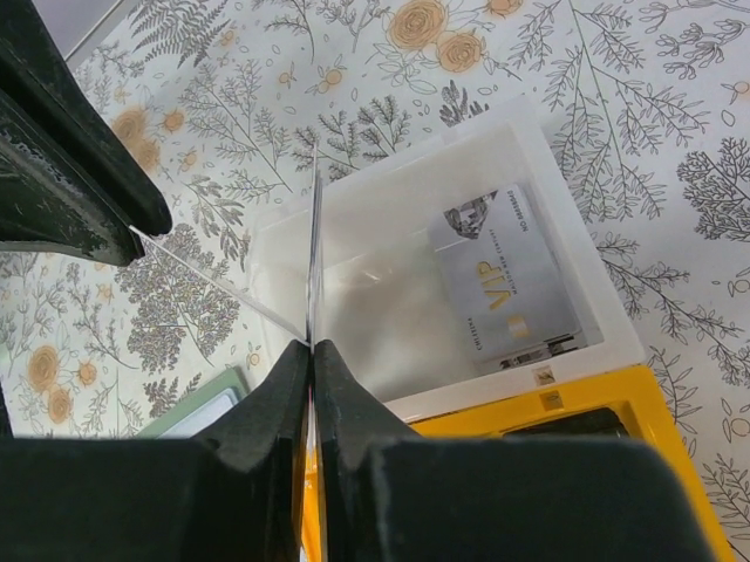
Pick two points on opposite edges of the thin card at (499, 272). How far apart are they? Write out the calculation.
True size ≈ 8.7 cm
Edge pixels: (472, 200), (528, 348)
Size in the image = √((528 − 472)² + (348 − 200)²) = 158 px
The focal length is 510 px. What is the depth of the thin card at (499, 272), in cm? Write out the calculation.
Depth = focal length × true size / size in the image = 510 × 8.7 / 158 = 28.1 cm
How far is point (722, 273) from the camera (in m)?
0.237
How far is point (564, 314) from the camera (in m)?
0.252
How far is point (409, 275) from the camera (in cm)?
30.3
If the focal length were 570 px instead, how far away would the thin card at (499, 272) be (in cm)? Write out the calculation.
Depth = focal length × true size / size in the image = 570 × 8.7 / 158 = 31.4 cm
